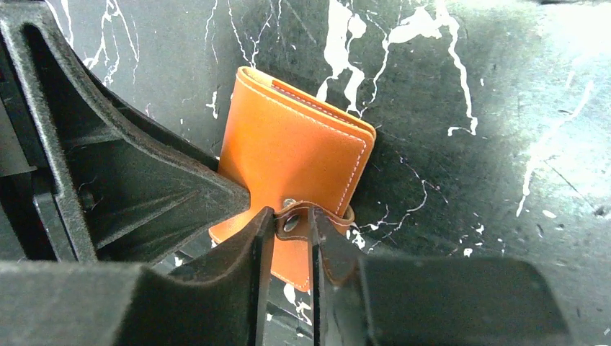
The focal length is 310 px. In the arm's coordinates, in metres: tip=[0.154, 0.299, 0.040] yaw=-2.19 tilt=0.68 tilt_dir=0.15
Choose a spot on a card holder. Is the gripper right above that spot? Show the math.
Card holder: pixel (297, 145)
Spot straight below the gripper: (294, 208)
Error right in the picture: about 0.000 m
Error up in the picture: about 0.031 m
Picture right, in the arm's axes = (cos(yaw), sin(yaw)) = (cos(-2.19), sin(-2.19)) = (-0.580, -0.814)
Picture up, in the arm's axes = (-sin(yaw), cos(yaw)) = (0.814, -0.580)
Move = error right * picture right + error up * picture up = 0.000 * (-0.580, -0.814) + 0.031 * (0.814, -0.580) = (0.025, -0.018) m
Target = tip + move = (0.154, 0.299) + (0.025, -0.018) = (0.179, 0.281) m
Length of the move = sqrt(0.025^2 + (-0.018)^2) = 0.031 m
Lined up (within 0.02 m)? 0.031 >= 0.02, so no
